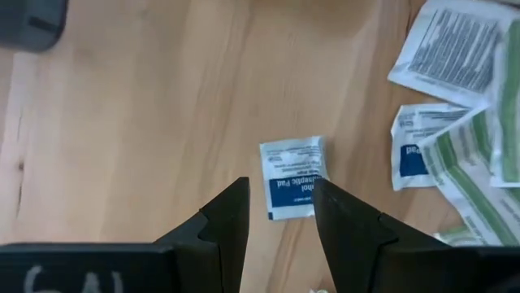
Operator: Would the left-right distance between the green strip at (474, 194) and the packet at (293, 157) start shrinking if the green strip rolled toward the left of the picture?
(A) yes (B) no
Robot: A
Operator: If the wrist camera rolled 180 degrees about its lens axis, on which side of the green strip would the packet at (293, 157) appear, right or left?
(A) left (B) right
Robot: B
